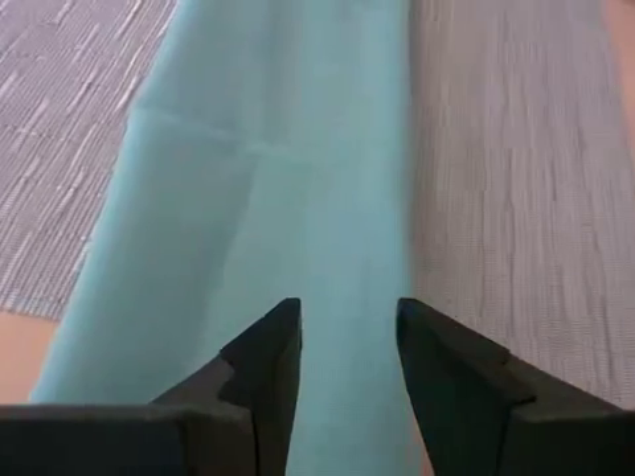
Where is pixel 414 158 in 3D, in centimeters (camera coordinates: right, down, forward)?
(4.5, -3.7, 20.1)

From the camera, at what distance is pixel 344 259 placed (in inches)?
6.91

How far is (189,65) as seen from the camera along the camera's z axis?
0.680 feet

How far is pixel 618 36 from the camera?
0.265 meters

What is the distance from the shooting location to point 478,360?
7.2cm

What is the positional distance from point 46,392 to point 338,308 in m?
0.103

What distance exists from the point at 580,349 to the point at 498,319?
0.034 m

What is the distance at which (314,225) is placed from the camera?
18.2cm

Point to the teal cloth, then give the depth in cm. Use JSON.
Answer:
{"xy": [267, 172], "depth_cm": 19.0}

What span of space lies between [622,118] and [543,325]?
0.455 ft

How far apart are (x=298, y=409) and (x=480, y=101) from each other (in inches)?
6.97

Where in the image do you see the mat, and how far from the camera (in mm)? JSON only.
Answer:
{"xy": [519, 198], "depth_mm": 198}

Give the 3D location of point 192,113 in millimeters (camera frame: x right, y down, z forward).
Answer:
(-57, -57, 196)

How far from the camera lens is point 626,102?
238 mm

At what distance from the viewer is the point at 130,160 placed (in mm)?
180

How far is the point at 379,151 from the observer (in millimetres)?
200

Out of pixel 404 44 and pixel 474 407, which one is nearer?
pixel 474 407

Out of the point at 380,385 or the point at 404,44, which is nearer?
the point at 380,385

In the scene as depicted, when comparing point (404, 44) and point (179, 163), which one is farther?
point (404, 44)
